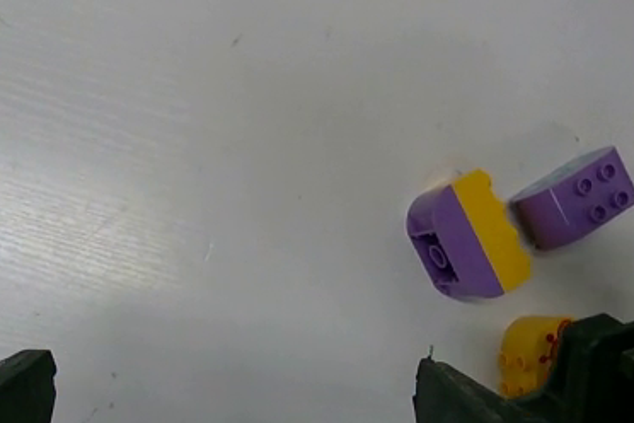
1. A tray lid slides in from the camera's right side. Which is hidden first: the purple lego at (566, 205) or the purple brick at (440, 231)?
the purple lego
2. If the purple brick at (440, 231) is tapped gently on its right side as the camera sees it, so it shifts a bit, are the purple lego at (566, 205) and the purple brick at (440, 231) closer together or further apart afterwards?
further apart
